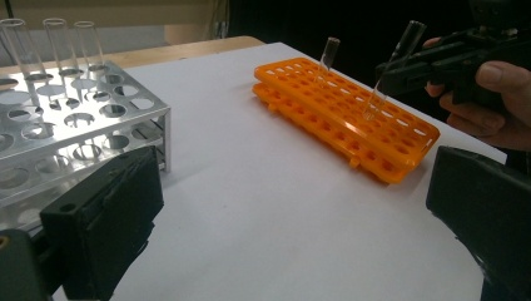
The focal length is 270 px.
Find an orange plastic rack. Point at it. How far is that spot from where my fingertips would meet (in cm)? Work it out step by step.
Where the fingertips would meet: pixel (289, 155), depth ≈ 11.2 cm
Orange plastic rack: pixel (386, 143), depth ≈ 30.3 cm
Forward = object depth − fingertip depth = 30.3 − 11.2 = 19.1 cm
Right of the fingertips ≈ 12.5 cm
Down from the fingertips ≈ -1.0 cm
Distance = √(forward² + right² + down²) = √(19.1² + 12.5² + (-1.0)²) = 22.8 cm
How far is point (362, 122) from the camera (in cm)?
33.0
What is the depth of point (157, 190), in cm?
8.6
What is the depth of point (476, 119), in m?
0.276
